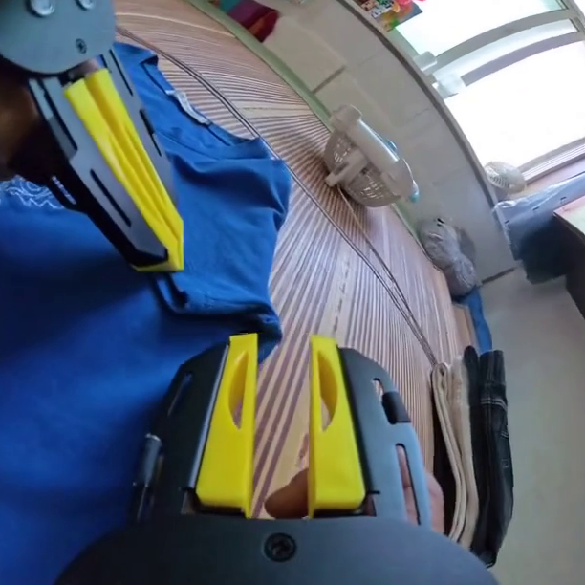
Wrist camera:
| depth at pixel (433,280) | 1383 mm |
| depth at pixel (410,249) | 1284 mm |
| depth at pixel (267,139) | 581 mm |
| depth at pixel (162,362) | 199 mm |
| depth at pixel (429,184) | 1738 mm |
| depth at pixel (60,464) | 109 mm |
